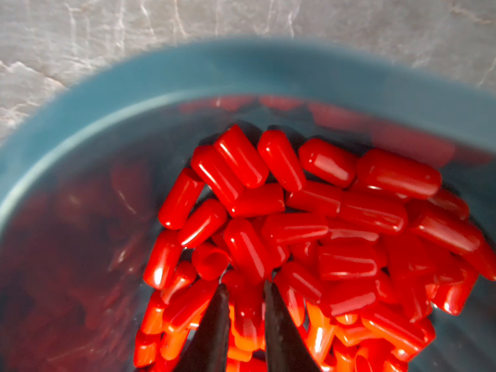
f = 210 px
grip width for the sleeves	1.2 cm
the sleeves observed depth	7.5 cm
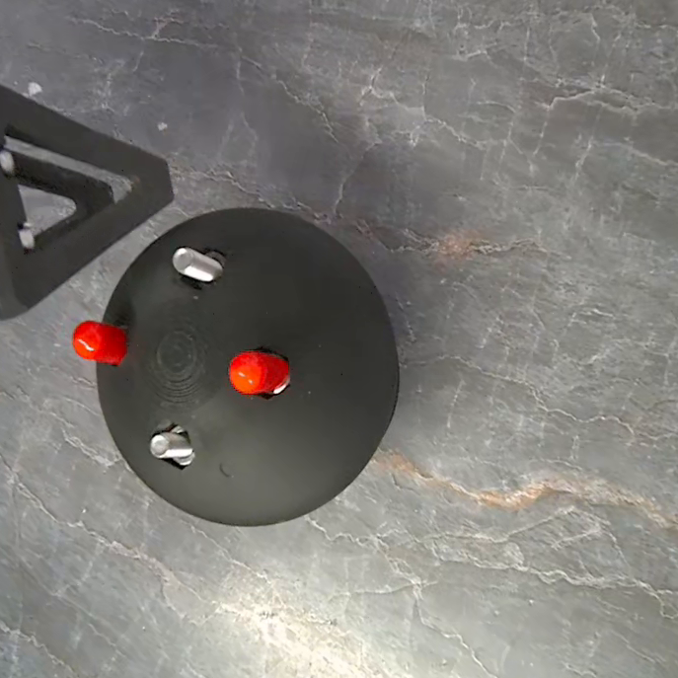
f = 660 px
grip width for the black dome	10.6 cm
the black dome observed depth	22.6 cm
